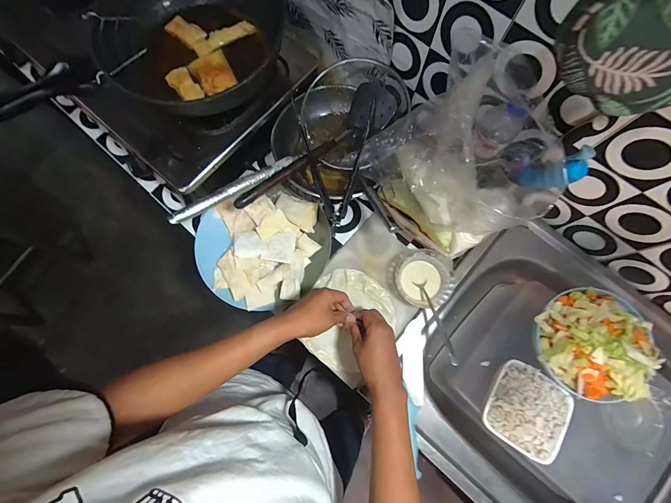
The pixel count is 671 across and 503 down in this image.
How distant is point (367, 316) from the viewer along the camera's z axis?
19.10 inches

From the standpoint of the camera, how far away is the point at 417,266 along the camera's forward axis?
59.7 centimetres

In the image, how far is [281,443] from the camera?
33.4cm

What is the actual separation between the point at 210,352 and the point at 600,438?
671 millimetres

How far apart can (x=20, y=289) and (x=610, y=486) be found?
201.0 centimetres

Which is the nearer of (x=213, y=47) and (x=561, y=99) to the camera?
(x=561, y=99)

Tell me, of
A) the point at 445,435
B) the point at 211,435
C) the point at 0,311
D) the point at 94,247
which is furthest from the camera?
the point at 94,247

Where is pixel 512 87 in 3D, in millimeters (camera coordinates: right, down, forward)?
(269, -249, 449)

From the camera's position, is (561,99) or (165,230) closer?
(561,99)

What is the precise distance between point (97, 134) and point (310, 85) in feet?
1.74

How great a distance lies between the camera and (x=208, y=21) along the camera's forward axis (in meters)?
0.55

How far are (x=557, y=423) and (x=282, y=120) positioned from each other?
71.6 cm

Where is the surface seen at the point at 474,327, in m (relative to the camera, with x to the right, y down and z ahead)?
(0.284, 0.156, 0.605)

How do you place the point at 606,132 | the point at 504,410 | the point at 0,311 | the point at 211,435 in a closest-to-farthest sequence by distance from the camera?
the point at 211,435
the point at 606,132
the point at 504,410
the point at 0,311

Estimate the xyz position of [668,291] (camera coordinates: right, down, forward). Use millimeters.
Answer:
(606, 72, 538)

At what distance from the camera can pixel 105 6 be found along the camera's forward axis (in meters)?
0.49

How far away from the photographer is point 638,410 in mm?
506

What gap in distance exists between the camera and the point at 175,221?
19.11 inches

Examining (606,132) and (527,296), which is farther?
(527,296)

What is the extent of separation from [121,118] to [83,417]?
64.2 cm

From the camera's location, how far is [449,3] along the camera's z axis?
1.430 ft

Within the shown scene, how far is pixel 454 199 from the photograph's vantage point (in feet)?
1.55
